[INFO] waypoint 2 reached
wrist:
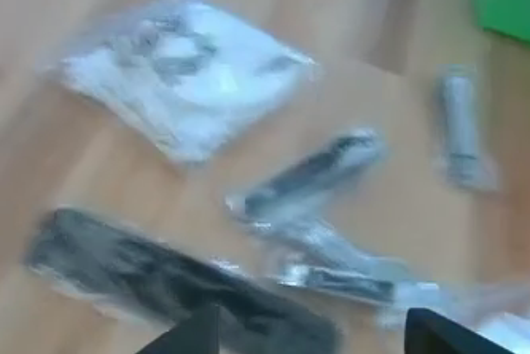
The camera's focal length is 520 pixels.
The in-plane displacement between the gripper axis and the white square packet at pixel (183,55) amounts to 5.4 cm left and 5.5 cm up.
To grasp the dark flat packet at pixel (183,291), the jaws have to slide left.
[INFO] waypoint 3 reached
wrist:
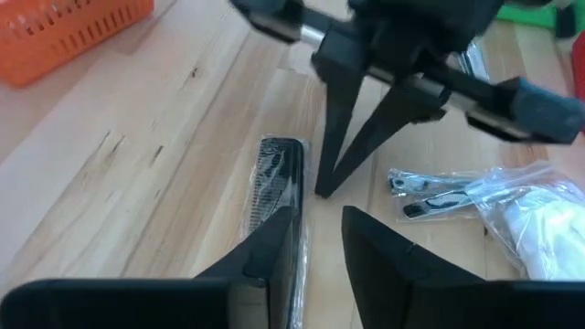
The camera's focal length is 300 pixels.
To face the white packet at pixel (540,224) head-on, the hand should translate 13.2 cm right and 3.3 cm down.
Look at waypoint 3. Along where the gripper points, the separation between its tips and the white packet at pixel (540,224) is 5.1 cm.
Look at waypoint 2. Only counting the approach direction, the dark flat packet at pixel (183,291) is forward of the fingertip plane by 8.9 cm.
